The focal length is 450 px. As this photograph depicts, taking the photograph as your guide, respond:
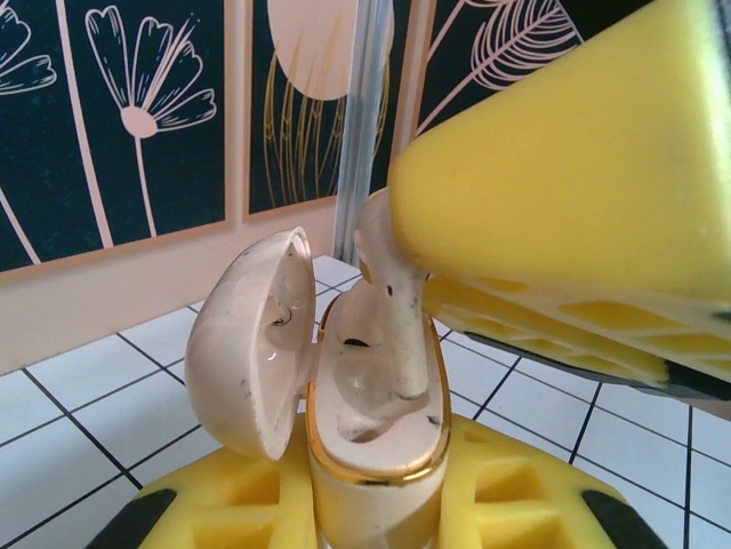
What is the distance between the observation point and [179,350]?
1.754ft

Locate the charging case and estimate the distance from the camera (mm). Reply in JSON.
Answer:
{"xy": [371, 500], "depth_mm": 60}

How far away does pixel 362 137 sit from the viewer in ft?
2.576

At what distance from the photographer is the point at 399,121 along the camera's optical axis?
0.755 m

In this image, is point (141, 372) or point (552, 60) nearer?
point (141, 372)

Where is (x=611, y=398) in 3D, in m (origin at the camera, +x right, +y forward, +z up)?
(0.305, 0.550, -0.149)

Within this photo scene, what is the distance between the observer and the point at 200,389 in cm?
6.1

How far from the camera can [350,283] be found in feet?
2.475

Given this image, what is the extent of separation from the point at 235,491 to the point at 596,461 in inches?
19.13

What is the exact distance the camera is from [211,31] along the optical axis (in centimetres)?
52.3

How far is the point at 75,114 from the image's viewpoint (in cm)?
43.7

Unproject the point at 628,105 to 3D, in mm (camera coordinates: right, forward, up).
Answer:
(27, 46, 18)

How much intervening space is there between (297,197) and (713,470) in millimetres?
636

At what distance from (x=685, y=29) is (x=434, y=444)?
0.056 m

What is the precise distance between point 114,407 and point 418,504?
1.523 feet

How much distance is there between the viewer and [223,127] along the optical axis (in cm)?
57.9

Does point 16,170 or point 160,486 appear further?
point 16,170
